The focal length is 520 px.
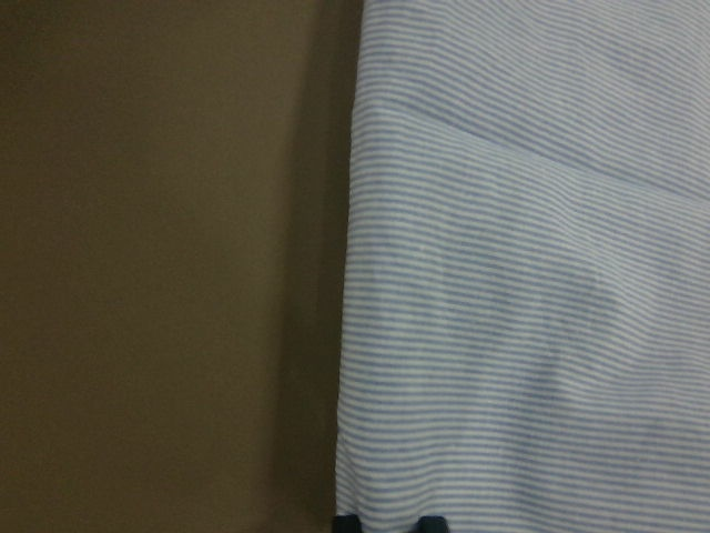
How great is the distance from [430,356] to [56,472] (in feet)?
0.36

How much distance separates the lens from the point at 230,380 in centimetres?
15.8

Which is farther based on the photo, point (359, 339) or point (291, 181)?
point (291, 181)

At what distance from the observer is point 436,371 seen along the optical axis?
0.507 ft

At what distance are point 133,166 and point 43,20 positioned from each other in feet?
0.16

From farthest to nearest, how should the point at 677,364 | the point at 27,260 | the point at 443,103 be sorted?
the point at 677,364 → the point at 443,103 → the point at 27,260

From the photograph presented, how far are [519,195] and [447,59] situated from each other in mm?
51

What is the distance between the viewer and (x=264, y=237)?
16.5 centimetres

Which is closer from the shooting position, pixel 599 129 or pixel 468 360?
pixel 468 360

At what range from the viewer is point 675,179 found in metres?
0.21

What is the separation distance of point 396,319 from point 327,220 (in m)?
0.04

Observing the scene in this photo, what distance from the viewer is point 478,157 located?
170 millimetres

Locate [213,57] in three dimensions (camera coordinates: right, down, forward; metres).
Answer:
(-0.045, -0.068, 0.165)

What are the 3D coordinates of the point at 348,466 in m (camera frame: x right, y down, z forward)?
(-0.002, 0.056, 0.146)

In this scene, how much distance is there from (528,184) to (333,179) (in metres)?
0.07

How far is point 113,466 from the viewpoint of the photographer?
0.482 ft

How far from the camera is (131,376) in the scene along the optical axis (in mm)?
150

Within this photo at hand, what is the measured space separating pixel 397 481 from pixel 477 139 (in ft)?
0.36

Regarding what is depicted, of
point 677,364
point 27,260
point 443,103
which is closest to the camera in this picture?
point 27,260

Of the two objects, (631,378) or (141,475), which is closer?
(141,475)

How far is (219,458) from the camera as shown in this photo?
6.11 inches

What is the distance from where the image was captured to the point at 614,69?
0.20 m

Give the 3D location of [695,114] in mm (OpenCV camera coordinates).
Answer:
(141, -64, 213)
